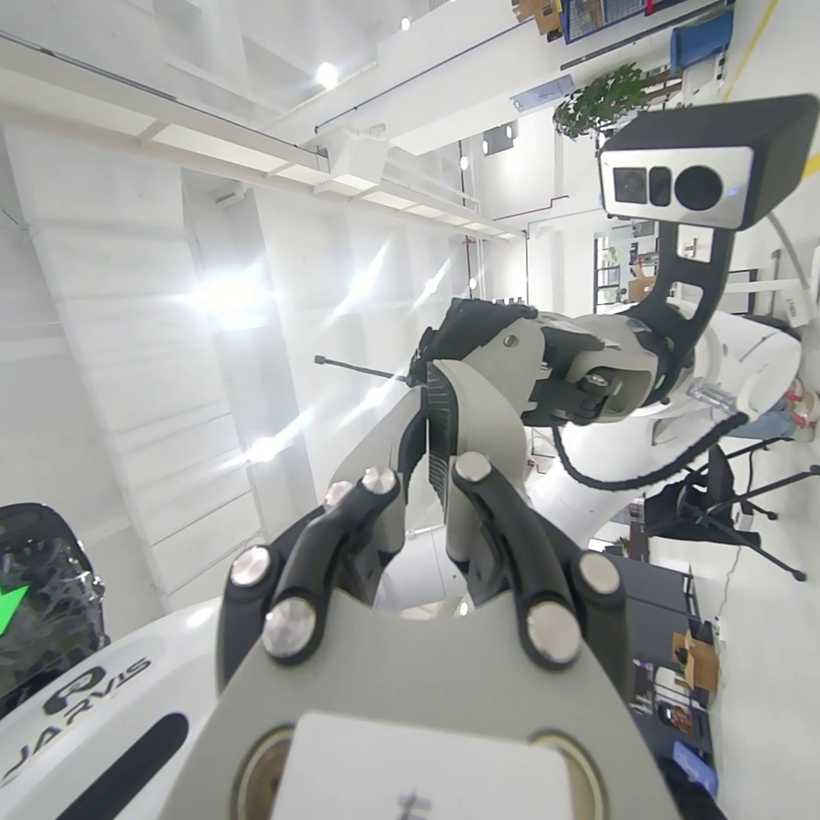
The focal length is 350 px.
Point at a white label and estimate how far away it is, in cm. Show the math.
Location: (349, 769)
Opposite edges: (286, 766), (565, 766)
Span in the image = 565 − 286 = 279 px
Actual span ≈ 3.8 cm
Distance from the camera = focal length × actual span / span in the image = 350 × 3.8 / 279 = 4.8 cm
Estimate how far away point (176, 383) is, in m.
4.086
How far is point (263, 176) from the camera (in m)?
4.526
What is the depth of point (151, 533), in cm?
401.0
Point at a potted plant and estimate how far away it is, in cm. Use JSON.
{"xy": [597, 106], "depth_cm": 441.9}
